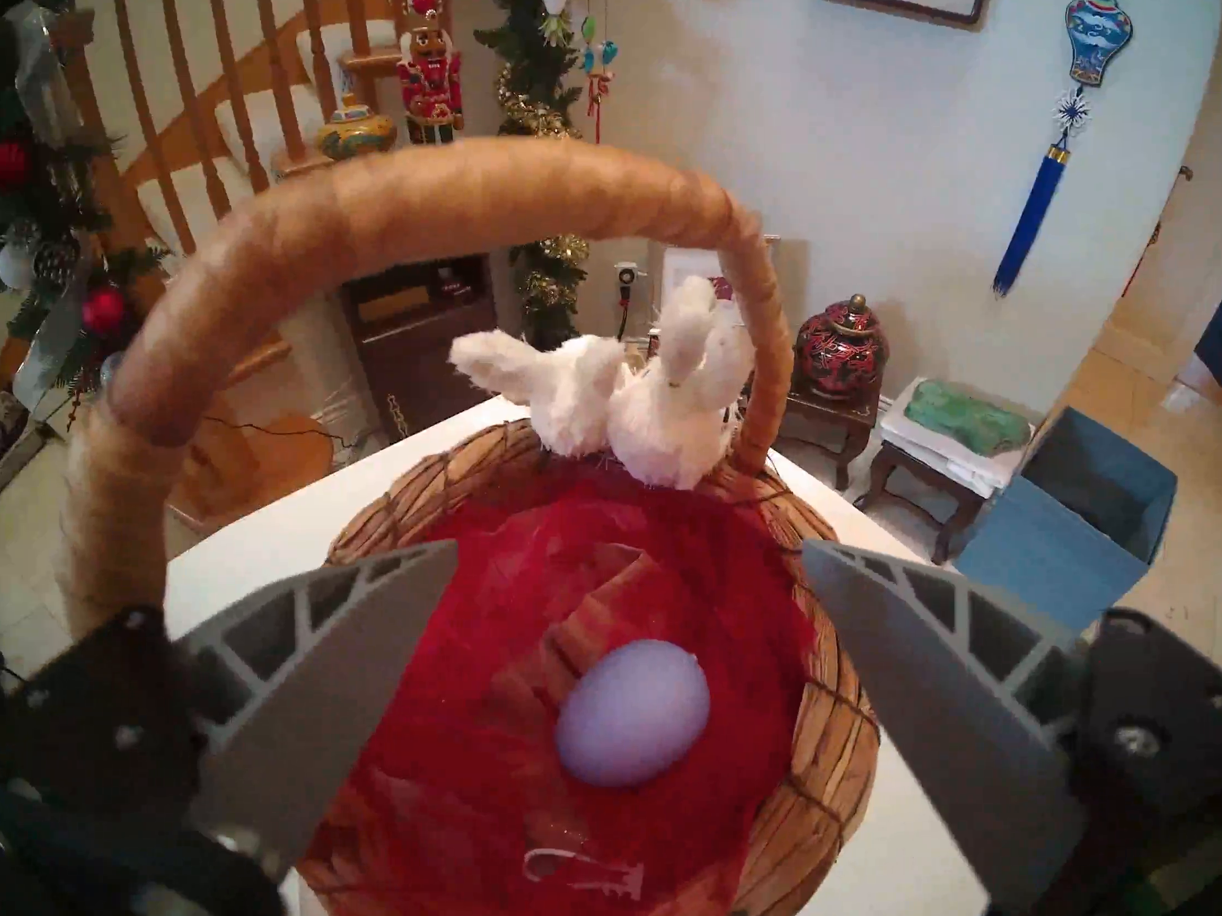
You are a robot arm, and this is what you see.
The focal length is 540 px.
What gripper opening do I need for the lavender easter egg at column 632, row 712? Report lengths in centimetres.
5.3 cm
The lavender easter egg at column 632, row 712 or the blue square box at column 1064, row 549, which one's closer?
The lavender easter egg
